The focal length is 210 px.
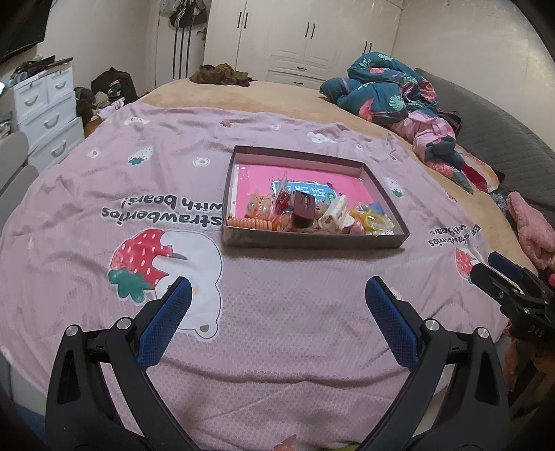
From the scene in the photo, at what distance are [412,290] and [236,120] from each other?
2.039ft

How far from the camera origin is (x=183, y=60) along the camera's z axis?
7.355ft

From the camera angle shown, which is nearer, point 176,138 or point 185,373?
point 185,373

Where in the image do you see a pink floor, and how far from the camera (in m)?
(243, 167), 0.427 m

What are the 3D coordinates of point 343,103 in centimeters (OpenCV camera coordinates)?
(41.5, -74.2, 115.6)

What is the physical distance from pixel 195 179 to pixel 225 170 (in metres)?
0.066

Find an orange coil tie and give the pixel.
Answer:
(252, 223)

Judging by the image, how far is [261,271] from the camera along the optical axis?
0.263m

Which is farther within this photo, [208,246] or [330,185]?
[330,185]

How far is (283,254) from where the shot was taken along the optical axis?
0.951 feet

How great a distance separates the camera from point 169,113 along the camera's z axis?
575mm

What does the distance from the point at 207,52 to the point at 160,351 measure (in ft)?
9.224

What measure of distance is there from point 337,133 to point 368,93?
2.241ft

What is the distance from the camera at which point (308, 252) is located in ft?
0.986

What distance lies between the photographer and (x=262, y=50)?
193.1 centimetres

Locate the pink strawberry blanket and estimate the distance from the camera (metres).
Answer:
(278, 330), 0.209 metres

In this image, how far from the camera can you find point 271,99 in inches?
37.87

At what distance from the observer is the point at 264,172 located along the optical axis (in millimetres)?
425

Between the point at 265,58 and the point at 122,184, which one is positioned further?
the point at 265,58

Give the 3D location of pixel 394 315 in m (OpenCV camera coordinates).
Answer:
(0.050, 0.041, 0.075)
